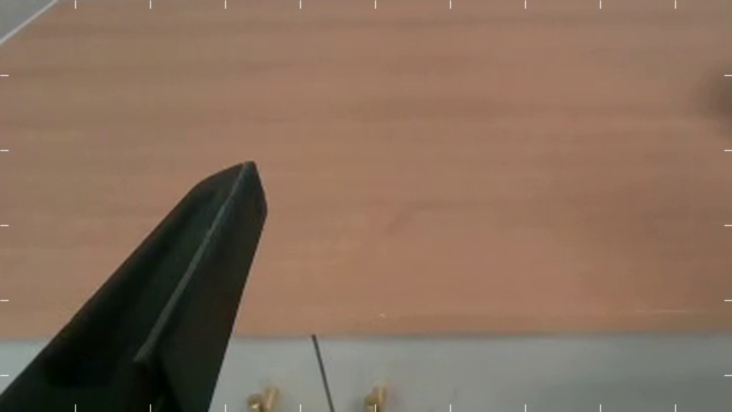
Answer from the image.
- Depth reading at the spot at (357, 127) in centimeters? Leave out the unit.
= 62.1
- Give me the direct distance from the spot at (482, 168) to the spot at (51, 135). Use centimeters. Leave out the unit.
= 40.7
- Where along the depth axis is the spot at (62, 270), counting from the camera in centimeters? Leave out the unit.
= 50.9
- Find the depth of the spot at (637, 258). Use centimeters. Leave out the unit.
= 44.0
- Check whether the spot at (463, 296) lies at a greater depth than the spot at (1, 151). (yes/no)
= No.
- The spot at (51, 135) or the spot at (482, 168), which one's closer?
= spot at (482, 168)
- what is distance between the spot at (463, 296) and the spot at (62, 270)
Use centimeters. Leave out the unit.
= 28.8
